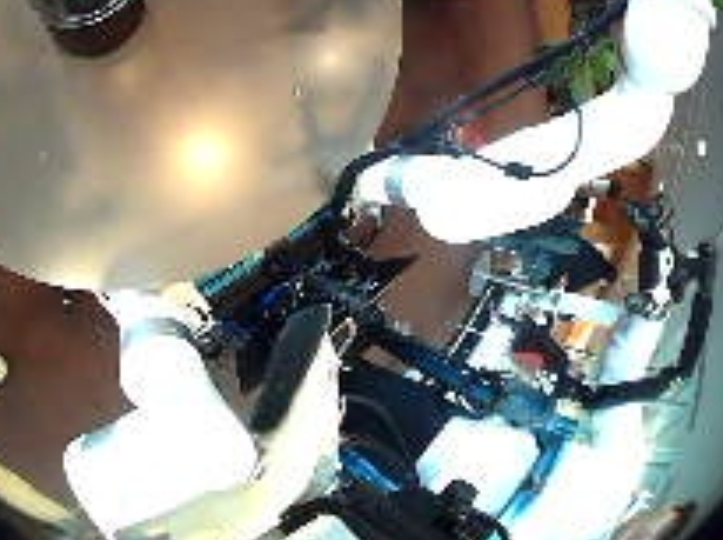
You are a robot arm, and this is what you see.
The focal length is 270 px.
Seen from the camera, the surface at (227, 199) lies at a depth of 0.319 m.
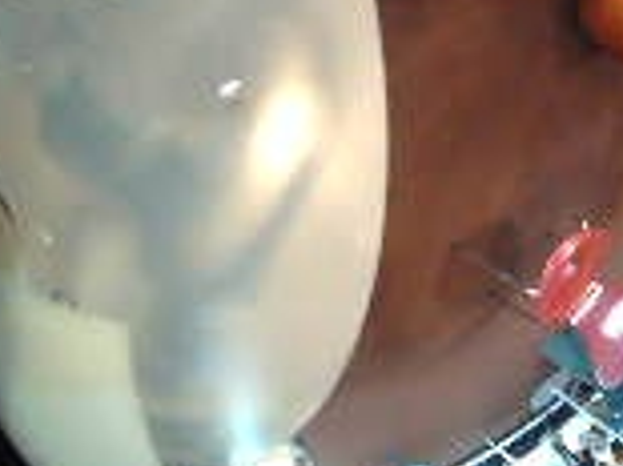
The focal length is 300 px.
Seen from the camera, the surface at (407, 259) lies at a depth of 1.234 m.
